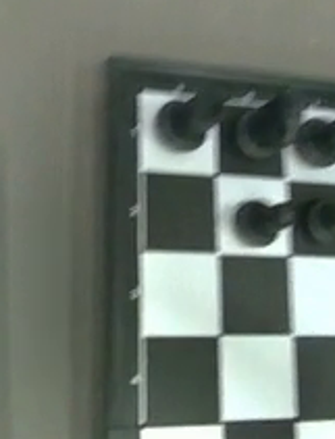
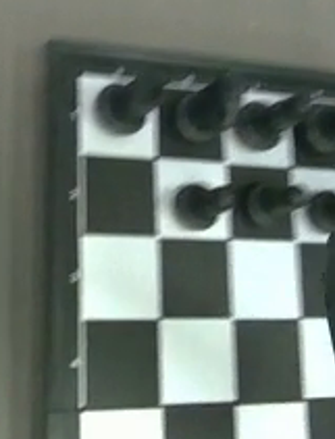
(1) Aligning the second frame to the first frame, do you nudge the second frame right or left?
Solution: right
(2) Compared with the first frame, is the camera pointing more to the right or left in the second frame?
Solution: right
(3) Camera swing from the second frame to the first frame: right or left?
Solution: left
